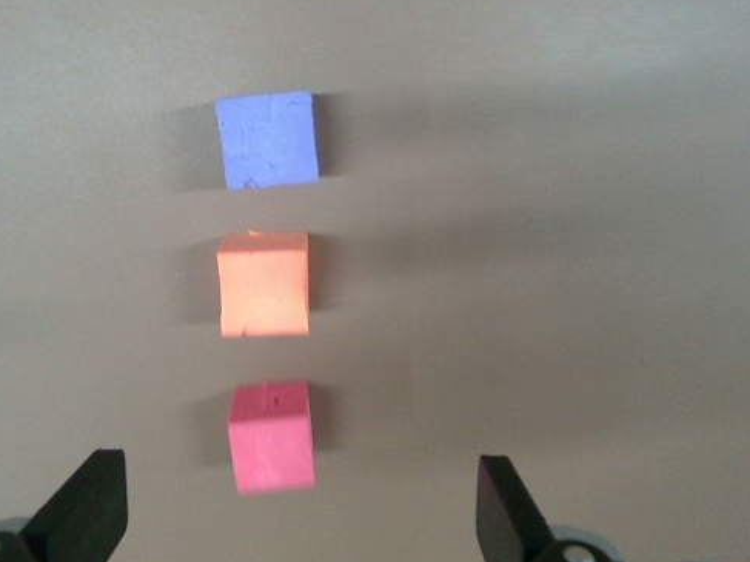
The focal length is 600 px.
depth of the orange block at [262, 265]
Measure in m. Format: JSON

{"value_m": 0.417}

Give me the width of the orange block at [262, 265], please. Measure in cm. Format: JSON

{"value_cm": 6.0}

